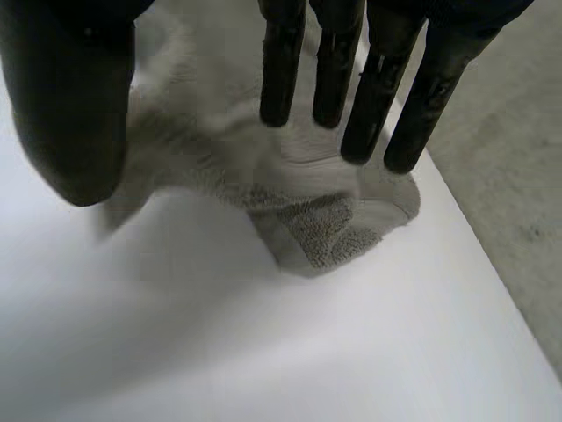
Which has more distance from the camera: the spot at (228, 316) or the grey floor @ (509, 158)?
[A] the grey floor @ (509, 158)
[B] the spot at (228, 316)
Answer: A
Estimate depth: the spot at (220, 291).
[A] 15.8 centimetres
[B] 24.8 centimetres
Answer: B
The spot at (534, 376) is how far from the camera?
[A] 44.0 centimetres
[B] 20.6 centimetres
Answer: A
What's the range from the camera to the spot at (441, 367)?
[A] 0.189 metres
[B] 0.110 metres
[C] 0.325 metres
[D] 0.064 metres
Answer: C
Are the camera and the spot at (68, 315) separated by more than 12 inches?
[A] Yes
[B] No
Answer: B
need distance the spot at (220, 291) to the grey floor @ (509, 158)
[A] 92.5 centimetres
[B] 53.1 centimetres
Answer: B
